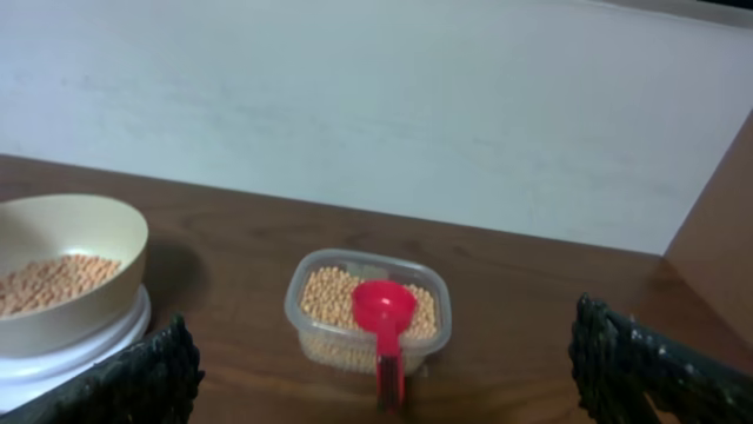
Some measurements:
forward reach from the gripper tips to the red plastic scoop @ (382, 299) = 9.7in
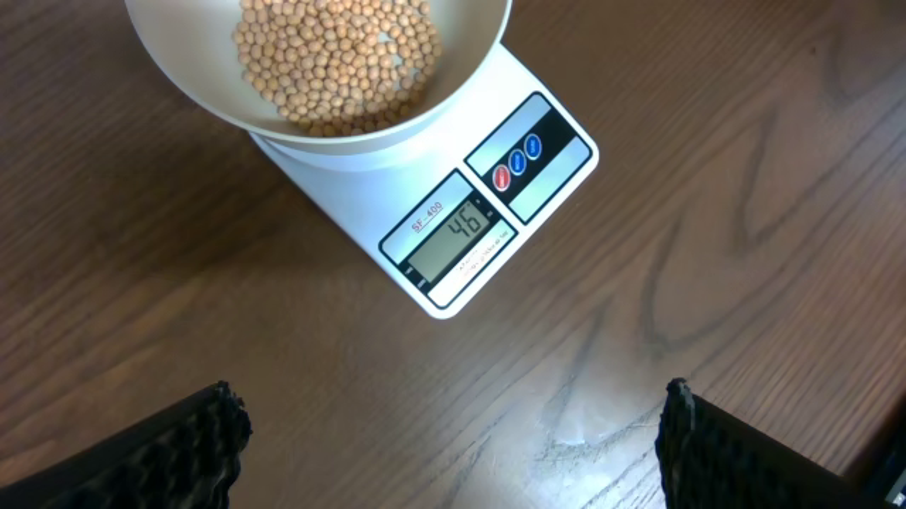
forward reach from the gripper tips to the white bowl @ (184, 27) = 6.8in
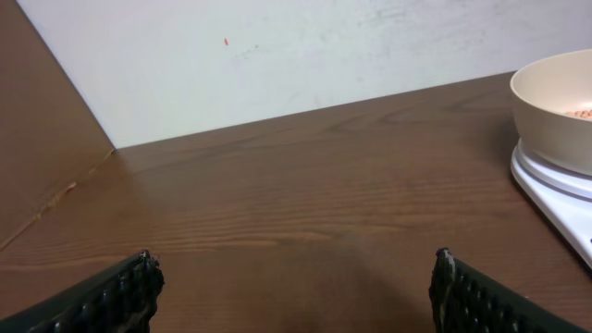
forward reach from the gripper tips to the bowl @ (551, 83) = 10.1in
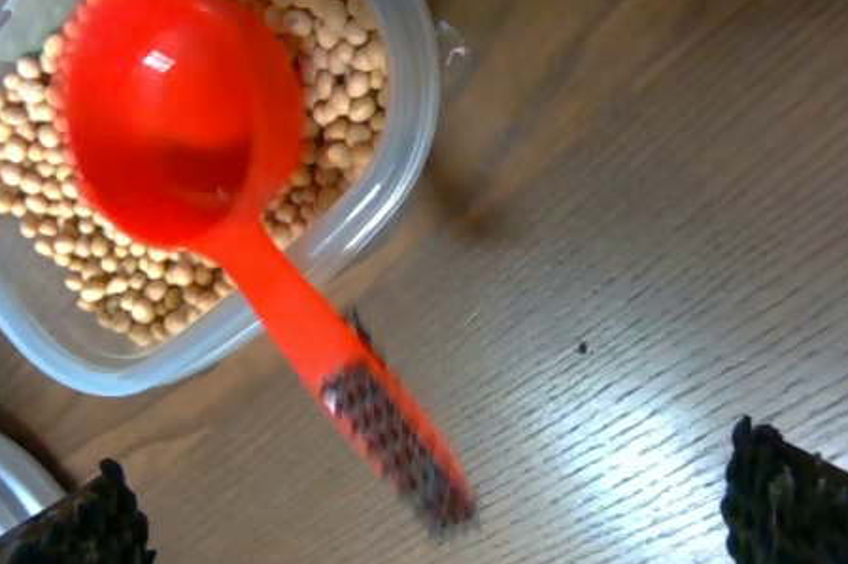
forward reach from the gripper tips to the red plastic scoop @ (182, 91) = 3.7in
